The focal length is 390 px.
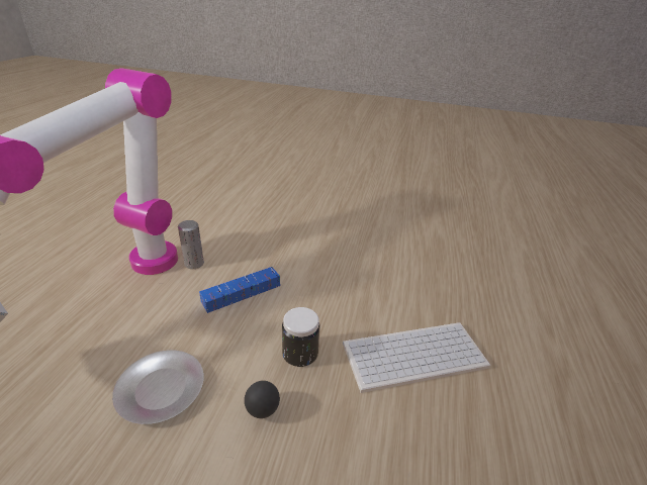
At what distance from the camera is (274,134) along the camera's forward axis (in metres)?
2.03

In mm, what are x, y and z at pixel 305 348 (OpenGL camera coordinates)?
(-36, -217, -804)

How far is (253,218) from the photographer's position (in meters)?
1.33

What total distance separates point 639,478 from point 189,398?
32.40 inches

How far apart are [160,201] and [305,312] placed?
1.586 ft

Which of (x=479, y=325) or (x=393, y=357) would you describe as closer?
(x=393, y=357)

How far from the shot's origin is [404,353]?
0.87 meters

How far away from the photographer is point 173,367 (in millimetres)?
817

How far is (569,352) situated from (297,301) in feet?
2.16

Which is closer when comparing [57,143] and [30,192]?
[57,143]

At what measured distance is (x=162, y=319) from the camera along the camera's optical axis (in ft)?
3.06

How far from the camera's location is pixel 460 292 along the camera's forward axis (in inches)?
42.26

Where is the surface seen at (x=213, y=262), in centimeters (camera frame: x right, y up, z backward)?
(-31.6, -5.7, -112.4)

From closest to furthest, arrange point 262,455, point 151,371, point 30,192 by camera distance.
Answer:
point 262,455, point 151,371, point 30,192

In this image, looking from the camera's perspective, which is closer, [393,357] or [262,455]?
[262,455]

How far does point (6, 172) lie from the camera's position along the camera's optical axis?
0.68 m

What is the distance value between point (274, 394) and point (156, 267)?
1.748 feet

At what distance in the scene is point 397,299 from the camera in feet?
3.40

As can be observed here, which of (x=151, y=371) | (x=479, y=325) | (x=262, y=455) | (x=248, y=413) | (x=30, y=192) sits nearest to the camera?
(x=262, y=455)

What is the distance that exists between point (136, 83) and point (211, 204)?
583 millimetres

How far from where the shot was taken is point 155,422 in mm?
704

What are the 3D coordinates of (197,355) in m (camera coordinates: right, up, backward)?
(-0.275, -0.246, -0.852)

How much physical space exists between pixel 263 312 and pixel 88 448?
43.0 cm
